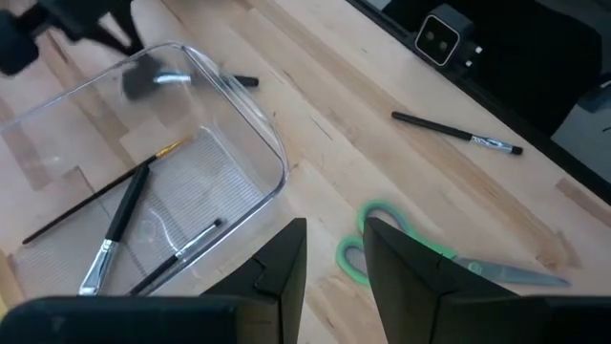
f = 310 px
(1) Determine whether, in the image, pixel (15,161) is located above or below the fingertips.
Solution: Above.
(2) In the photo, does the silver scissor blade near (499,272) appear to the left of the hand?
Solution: no
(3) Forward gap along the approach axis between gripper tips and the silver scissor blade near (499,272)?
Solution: About 12.3 centimeters.
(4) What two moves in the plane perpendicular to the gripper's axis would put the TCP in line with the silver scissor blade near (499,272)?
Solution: Right by 15.4 centimeters / down by 11.3 centimeters.
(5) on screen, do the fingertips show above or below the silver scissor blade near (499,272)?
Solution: Above.
